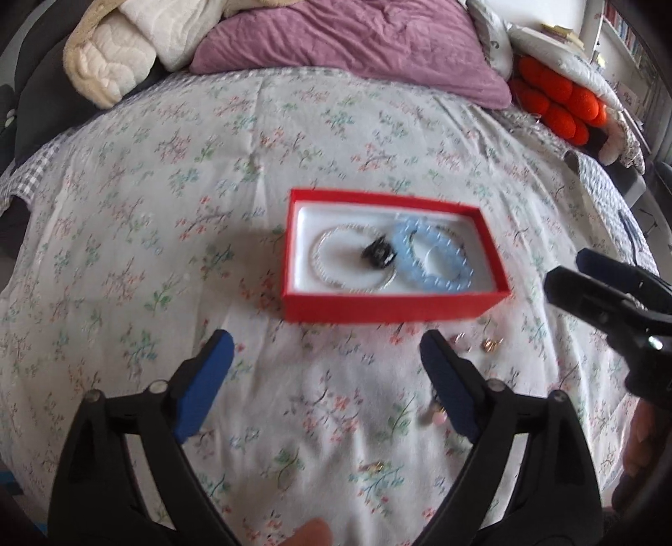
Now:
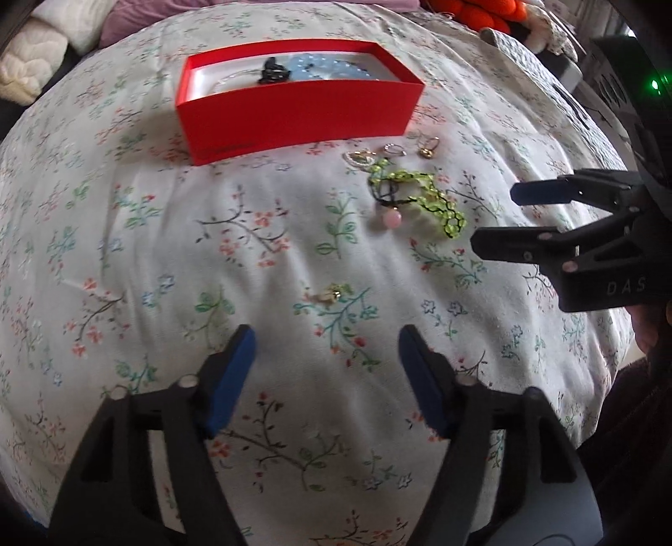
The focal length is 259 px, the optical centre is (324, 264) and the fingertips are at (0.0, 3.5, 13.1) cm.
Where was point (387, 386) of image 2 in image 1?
[392, 525]
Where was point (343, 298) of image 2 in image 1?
[383, 470]
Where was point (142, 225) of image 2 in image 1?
[233, 379]
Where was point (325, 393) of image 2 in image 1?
[352, 526]
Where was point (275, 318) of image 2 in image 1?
[333, 479]
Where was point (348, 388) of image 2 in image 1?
[367, 524]
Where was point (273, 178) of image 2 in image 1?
[357, 370]
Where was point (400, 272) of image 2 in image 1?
[429, 455]
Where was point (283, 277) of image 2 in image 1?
[346, 453]
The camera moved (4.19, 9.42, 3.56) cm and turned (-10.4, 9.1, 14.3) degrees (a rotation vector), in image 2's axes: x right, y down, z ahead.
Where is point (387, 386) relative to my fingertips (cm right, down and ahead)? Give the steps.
Same point in image 1: (392, 525)
Lens distortion: too large to triangulate
Depth ≈ 11.7 cm
Right of the camera ≈ 3.2 cm
Down from the camera ≈ 6.1 cm
From the fingertips = (right, down, depth) − fingertips = (3.2, 6.1, 11.7) − (0.0, 3.5, 13.1) = (3.2, 2.6, -1.4) cm
Would closing now pinch that exact spot? no
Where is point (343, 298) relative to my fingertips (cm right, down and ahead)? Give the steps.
Same point in image 1: (383, 470)
Lens distortion: too large to triangulate
Depth ≈ 14.0 cm
Right of the camera = (x − centre x) × depth ÷ focal length = (343 − 324) × 14.0 ÷ 259 = 1.0 cm
Down from the camera = (y − centre y) × depth ÷ focal length = (298 − 264) × 14.0 ÷ 259 = 1.8 cm
From the fingertips = (right, down, depth) − fingertips = (1.0, 1.8, 14.0) − (0.0, 3.5, 13.1) = (1.0, -1.7, 0.9) cm
Would closing now pinch that exact spot? maybe
